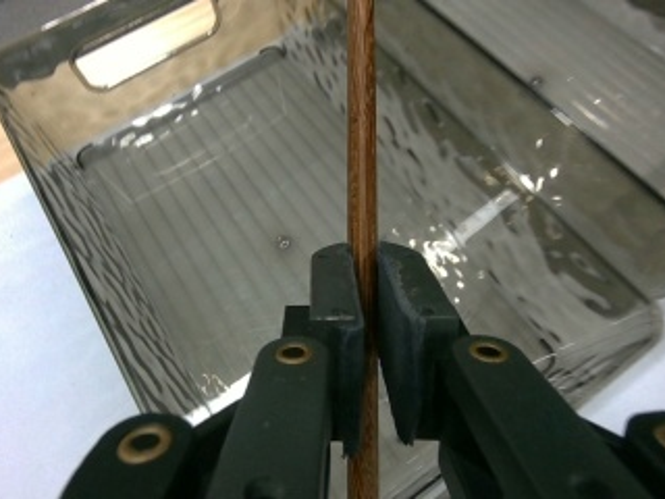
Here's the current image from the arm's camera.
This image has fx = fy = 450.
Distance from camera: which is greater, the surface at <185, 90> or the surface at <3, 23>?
surface at <3, 23>
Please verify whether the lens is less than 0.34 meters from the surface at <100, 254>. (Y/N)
Y
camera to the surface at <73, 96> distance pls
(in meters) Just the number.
0.249
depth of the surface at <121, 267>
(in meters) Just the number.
0.225
